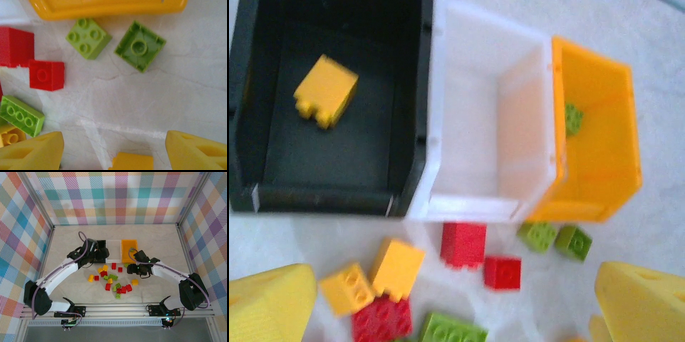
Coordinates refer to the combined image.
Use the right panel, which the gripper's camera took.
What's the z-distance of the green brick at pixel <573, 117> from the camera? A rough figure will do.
I'd estimate 34 centimeters.

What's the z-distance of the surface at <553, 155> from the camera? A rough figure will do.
I'd estimate 25 centimeters.

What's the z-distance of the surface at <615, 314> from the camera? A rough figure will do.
I'd estimate 8 centimeters.

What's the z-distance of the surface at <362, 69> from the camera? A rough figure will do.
I'd estimate 26 centimeters.

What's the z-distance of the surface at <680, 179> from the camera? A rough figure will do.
I'd estimate 47 centimeters.

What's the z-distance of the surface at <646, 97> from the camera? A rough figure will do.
I'd estimate 46 centimeters.

